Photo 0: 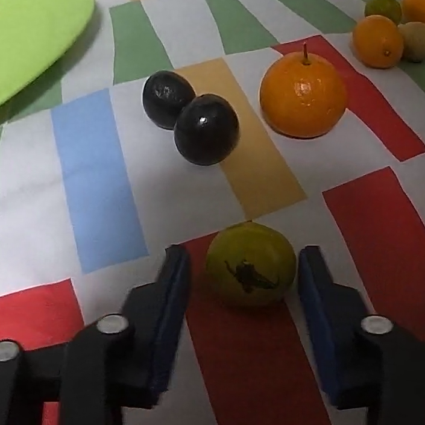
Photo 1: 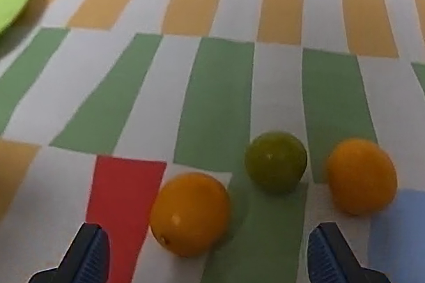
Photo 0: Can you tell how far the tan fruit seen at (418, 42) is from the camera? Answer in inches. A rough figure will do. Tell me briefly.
I'd estimate 8 inches.
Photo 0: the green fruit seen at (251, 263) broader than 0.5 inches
yes
